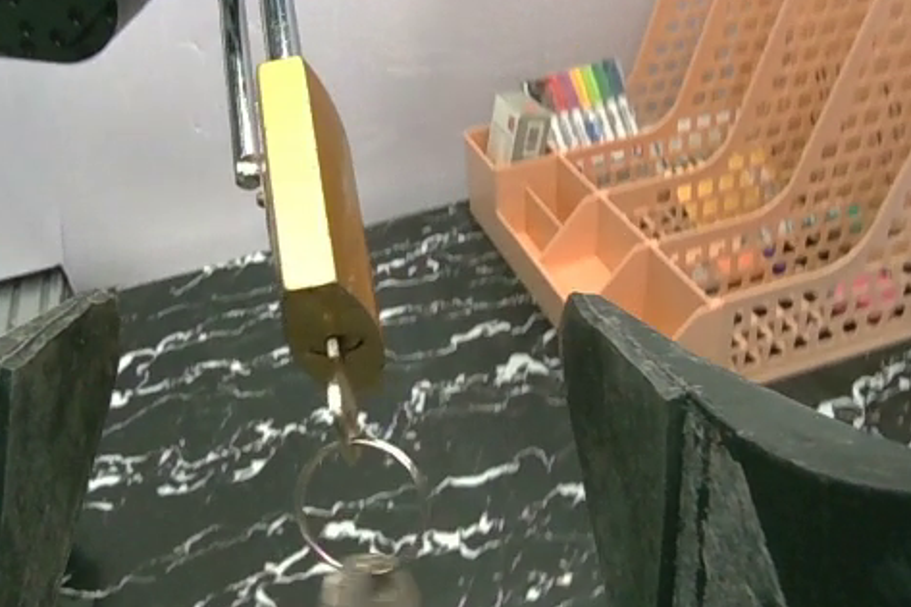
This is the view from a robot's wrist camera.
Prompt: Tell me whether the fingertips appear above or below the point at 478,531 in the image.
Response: above

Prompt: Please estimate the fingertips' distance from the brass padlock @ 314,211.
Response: 0.9 in

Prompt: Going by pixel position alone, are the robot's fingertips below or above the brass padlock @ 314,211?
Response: below

